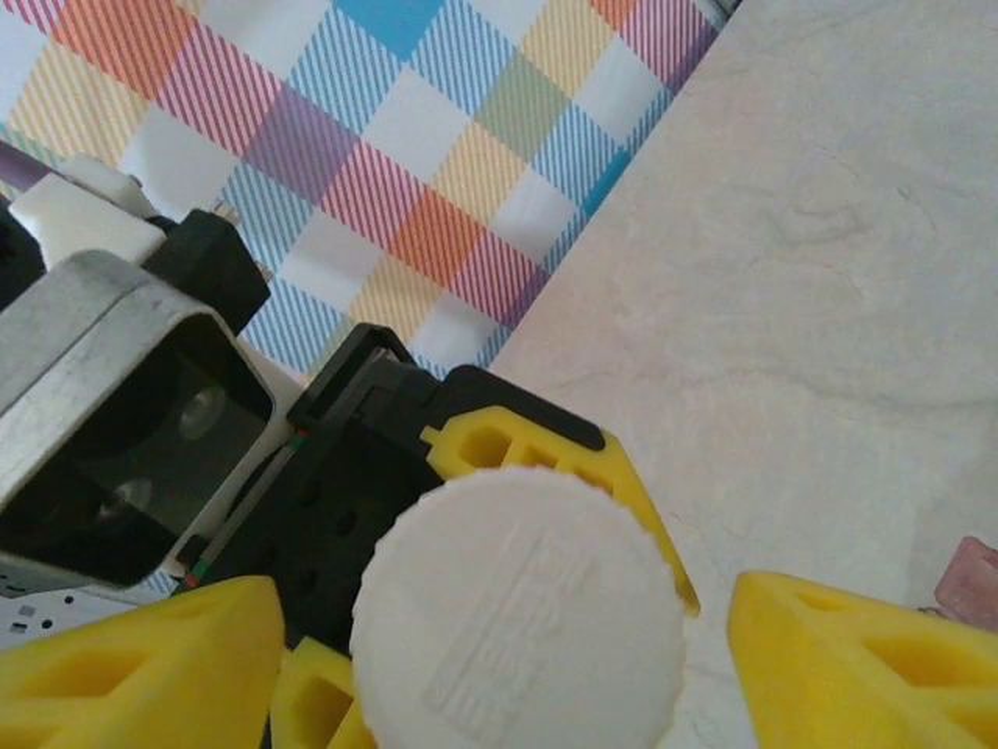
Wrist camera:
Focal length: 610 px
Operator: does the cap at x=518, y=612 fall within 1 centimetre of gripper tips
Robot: no
